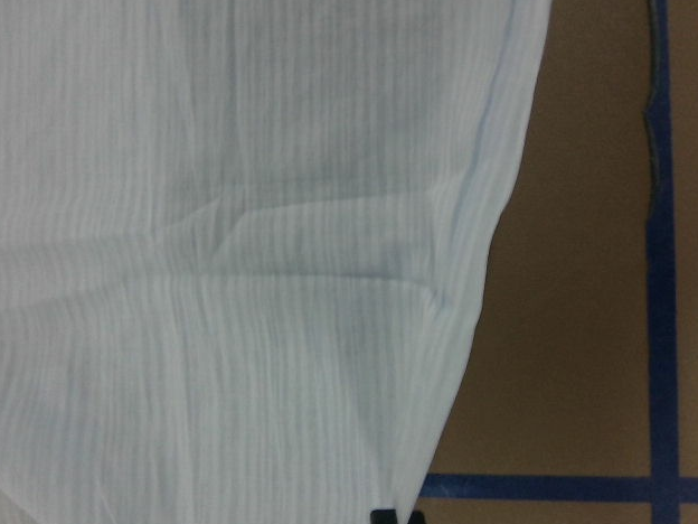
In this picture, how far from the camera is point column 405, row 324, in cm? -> 20.3 centimetres.
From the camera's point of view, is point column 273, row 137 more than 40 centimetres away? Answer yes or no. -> No.
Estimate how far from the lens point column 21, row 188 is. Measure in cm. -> 22.9 centimetres.
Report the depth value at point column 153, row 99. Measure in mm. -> 218 millimetres.
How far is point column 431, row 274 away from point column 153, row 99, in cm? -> 13.7 centimetres.
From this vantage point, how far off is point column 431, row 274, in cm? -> 20.0 centimetres.
